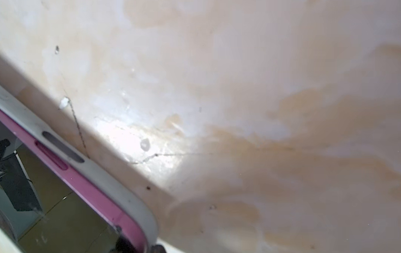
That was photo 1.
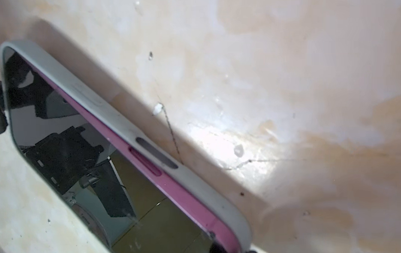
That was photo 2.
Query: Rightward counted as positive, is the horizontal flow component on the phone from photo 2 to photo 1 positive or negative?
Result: negative
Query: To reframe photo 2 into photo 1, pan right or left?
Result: right
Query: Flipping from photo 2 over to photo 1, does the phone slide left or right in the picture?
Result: left
